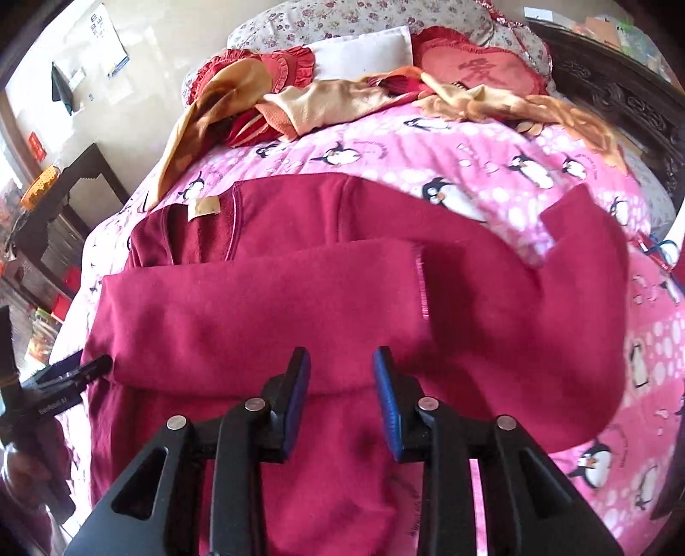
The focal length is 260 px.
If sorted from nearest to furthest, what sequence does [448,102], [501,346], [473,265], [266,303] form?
[501,346] < [473,265] < [266,303] < [448,102]

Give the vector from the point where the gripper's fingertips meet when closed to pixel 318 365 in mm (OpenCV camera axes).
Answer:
(-17, 12, 29)

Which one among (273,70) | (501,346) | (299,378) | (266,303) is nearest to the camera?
(299,378)

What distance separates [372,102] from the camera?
288mm

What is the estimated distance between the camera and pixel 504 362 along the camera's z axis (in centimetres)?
12.8

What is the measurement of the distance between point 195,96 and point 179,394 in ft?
3.024

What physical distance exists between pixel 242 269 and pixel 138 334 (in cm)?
12.6

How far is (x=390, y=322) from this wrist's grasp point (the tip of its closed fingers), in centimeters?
3.7

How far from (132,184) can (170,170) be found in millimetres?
1605

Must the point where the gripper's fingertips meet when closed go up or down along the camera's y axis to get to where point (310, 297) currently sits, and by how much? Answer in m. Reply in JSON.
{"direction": "up", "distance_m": 0.030}

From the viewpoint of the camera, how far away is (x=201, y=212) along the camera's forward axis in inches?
8.90

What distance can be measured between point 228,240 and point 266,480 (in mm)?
199

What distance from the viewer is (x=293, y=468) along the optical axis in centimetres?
13.0

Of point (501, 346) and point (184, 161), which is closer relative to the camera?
point (501, 346)

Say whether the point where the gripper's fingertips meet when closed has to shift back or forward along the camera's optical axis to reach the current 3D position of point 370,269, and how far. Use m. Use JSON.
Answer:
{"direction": "forward", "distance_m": 0.035}

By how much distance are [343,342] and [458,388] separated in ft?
0.240

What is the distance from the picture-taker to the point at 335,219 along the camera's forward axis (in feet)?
0.598

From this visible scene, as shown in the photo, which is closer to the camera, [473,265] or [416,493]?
[416,493]

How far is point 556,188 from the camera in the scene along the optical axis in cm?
17.7

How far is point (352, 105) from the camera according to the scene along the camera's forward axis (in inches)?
11.34

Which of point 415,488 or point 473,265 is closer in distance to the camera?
point 415,488

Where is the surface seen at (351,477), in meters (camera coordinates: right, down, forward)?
(0.004, 0.104, 0.117)

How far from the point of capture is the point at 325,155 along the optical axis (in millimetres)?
236

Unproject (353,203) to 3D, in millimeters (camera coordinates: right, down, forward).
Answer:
(7, -60, 181)

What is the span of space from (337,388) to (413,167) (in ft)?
0.575

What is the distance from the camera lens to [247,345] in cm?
17.7

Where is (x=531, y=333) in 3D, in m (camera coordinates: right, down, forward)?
(0.115, 0.028, 0.130)
